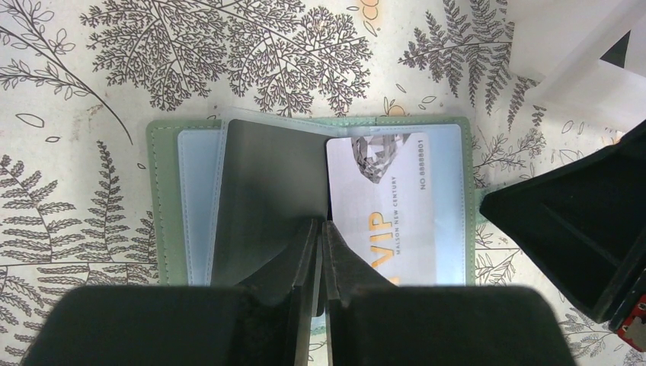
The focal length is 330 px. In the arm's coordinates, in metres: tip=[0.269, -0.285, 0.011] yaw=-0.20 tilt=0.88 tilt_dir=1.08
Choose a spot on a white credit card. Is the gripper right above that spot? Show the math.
White credit card: pixel (378, 164)
Going straight down, the gripper lands at: (318, 226)
Offset right in the image ≈ 0.030 m
Offset up in the image ≈ 0.029 m
Image right, in the arm's axes = (cos(yaw), sin(yaw)) = (cos(-0.20), sin(-0.20)) = (0.980, -0.199)
Image up, in the arm's axes = (-sin(yaw), cos(yaw)) = (0.199, 0.980)
Move = offset right · image right + offset up · image up = 0.030 · (0.980, -0.199) + 0.029 · (0.199, 0.980) = (0.035, 0.022) m
Target = tip + move = (0.269, -0.285) + (0.035, 0.022) = (0.304, -0.263) m
Distance to move = √(0.035² + 0.022²) = 0.041 m
Lined up (within 0.02 m)? 0.041 ≥ 0.02, so no
